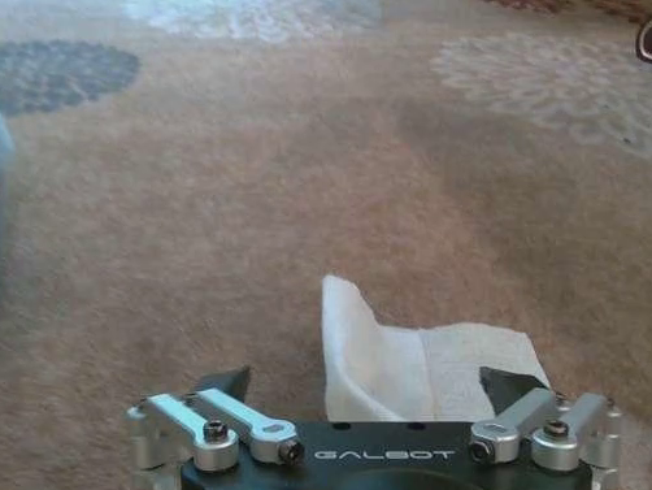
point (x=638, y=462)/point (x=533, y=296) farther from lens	Point (x=533, y=296)
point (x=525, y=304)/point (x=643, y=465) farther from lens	Point (x=525, y=304)
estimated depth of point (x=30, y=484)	23.3 cm
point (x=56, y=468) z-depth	23.9 cm
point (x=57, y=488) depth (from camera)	23.0 cm
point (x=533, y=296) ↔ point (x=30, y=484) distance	30.7 cm
